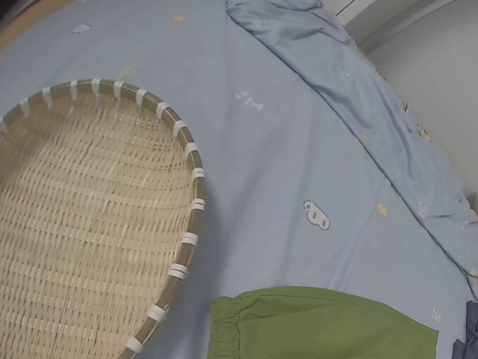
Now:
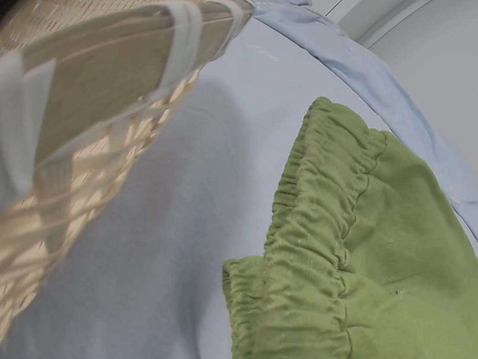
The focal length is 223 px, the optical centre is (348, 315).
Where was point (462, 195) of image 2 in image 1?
[431, 210]
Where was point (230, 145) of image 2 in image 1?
[214, 227]
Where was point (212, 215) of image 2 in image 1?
[206, 276]
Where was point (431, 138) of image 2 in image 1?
[409, 156]
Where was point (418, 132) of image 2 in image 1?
[396, 151]
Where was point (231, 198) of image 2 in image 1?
[215, 265]
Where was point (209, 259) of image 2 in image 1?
[205, 298]
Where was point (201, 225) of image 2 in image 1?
[201, 282]
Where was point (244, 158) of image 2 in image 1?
[222, 236]
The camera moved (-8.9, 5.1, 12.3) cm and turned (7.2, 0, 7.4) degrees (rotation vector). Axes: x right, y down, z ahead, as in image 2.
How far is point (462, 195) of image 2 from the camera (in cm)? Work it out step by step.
In image 1: (431, 210)
Lens distortion: too large to triangulate
Estimated depth ≈ 48.1 cm
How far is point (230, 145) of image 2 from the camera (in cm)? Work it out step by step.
In image 1: (214, 227)
Lens distortion: too large to triangulate
Estimated depth ≈ 10.3 cm
